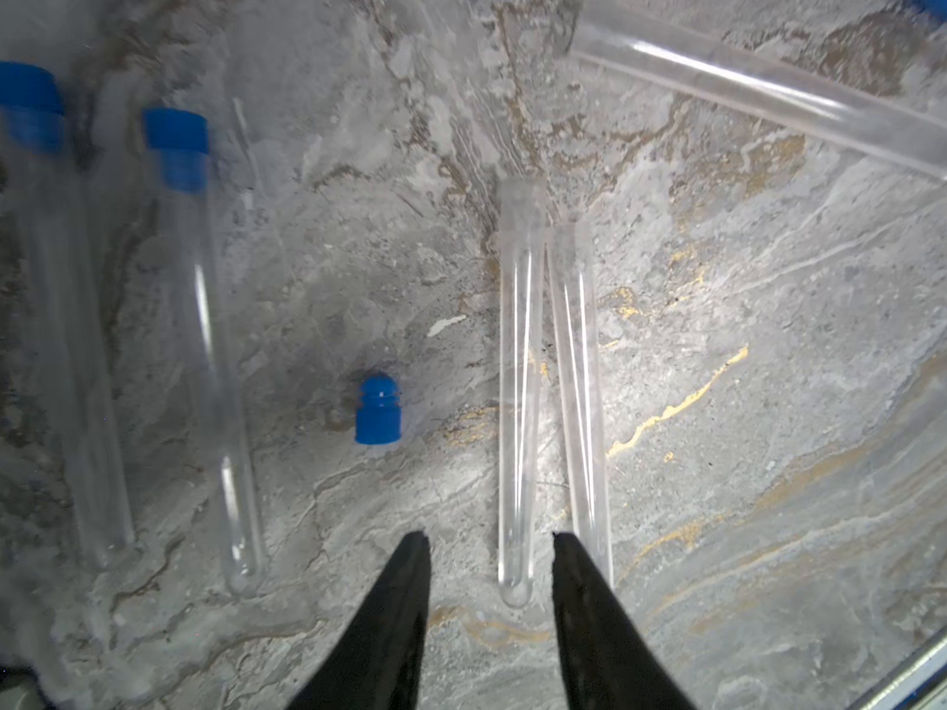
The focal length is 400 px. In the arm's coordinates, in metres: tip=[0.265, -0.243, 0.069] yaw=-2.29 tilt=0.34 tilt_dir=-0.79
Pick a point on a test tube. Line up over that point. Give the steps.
Test tube: pixel (176, 134)
Spot straight below the gripper: (491, 453)
Error right in the image ≈ -0.099 m
Error up in the image ≈ 0.105 m
Image right, in the arm's axes = (cos(yaw), sin(yaw)) = (cos(-2.29), sin(-2.29)) = (-0.659, -0.752)
Image up, in the arm's axes = (-sin(yaw), cos(yaw)) = (0.752, -0.659)
Move = error right · image right + error up · image up = -0.099 · (-0.659, -0.752) + 0.105 · (0.752, -0.659) = (0.144, 0.005) m
New position = tip + move = (0.265, -0.243) + (0.144, 0.005) = (0.409, -0.238) m
Distance to move = √(0.144² + 0.005²) = 0.144 m
Lined up before the move (within 0.02 m)? 0.144 ≥ 0.02, so no
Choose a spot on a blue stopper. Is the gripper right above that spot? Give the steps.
Blue stopper: pixel (377, 418)
Spot straight below the gripper: (491, 453)
Error right in the image ≈ -0.040 m
Error up in the image ≈ 0.018 m
Image right, in the arm's axes = (cos(yaw), sin(yaw)) = (cos(-2.29), sin(-2.29)) = (-0.659, -0.752)
Image up, in the arm's axes = (-sin(yaw), cos(yaw)) = (0.752, -0.659)
Move = error right · image right + error up · image up = -0.040 · (-0.659, -0.752) + 0.018 · (0.752, -0.659) = (0.040, 0.018) m
New position = tip + move = (0.265, -0.243) + (0.040, 0.018) = (0.305, -0.225) m
Distance to move = √(0.040² + 0.018²) = 0.044 m
Lined up (within 0.02 m)? 0.044 ≥ 0.02, so no
